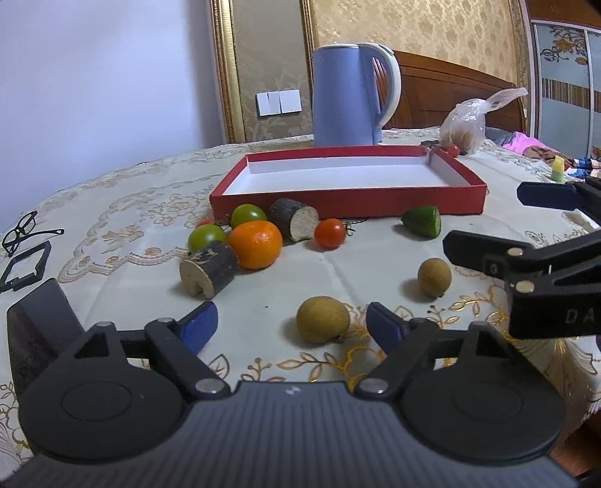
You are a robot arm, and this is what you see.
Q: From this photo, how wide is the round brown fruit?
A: 1.3 inches
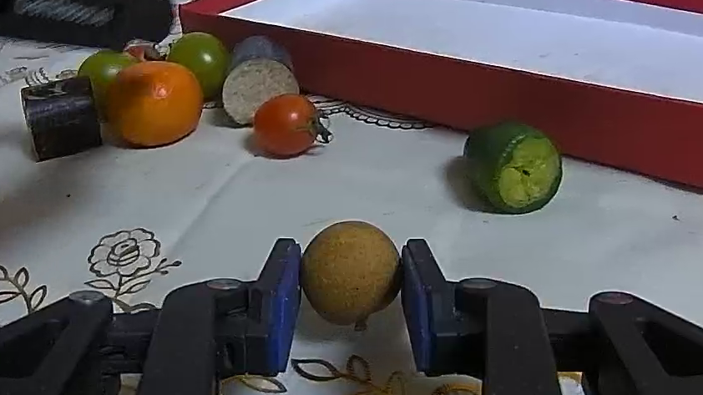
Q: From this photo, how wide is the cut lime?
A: 1.4 inches
